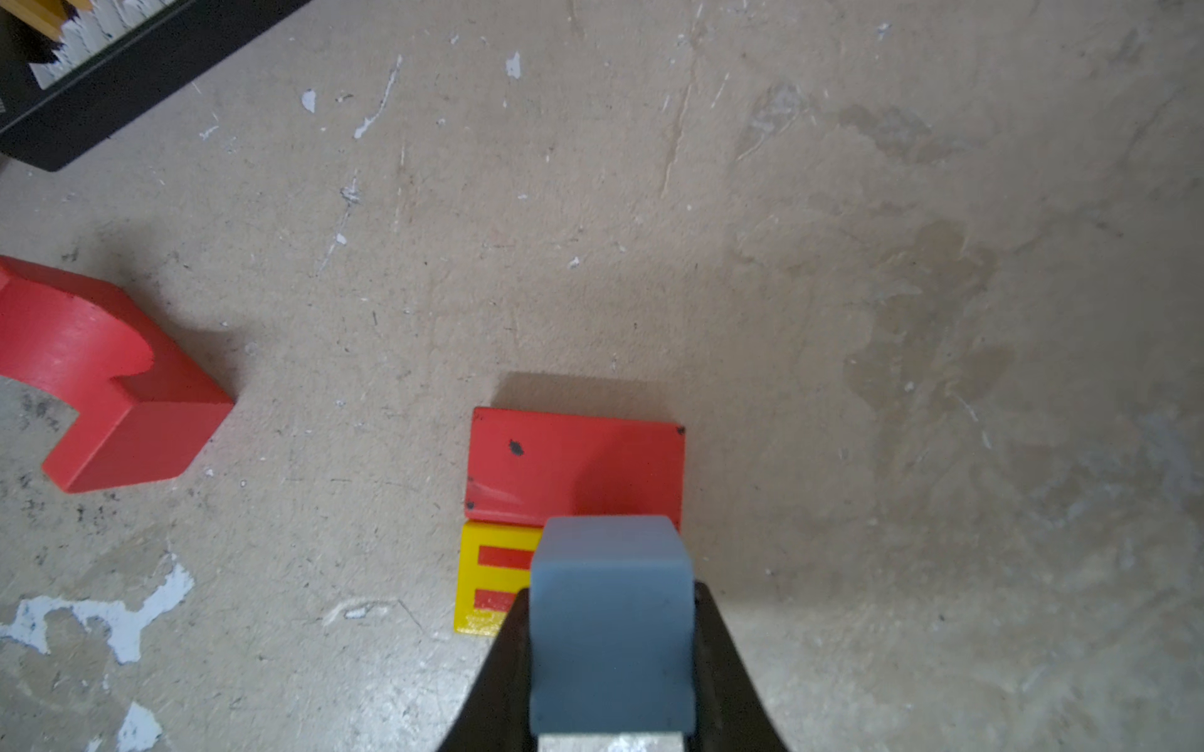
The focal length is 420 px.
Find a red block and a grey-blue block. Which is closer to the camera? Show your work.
Red block: pixel (549, 465), depth: about 11.7 cm
Grey-blue block: pixel (612, 570), depth: about 7.9 cm
Compare the depths: 7.9 < 11.7
Closer: grey-blue block
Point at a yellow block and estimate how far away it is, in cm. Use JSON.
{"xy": [474, 620], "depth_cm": 11.6}
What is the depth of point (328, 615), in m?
0.132
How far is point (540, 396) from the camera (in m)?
0.133
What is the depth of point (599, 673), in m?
0.077
